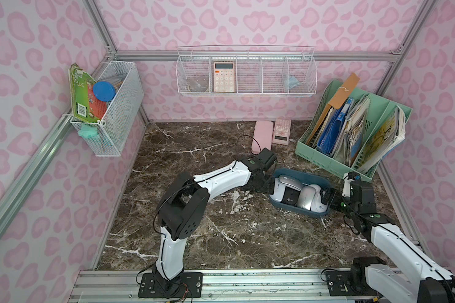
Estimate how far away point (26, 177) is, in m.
0.561
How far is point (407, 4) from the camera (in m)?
0.838
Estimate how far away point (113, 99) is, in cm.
76.4
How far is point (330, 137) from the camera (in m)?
0.997
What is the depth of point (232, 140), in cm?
114.8
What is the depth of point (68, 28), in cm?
73.7
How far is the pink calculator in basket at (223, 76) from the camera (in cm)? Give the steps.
Edges: (223, 60), (223, 92)
Physical span ≈ 13.3 cm
Apparent span = 92 - 60 = 32 px
Focal length ≈ 230 px
Distance = focal length × physical span / apparent span = 230 × 13.3 / 32 = 95.6 cm
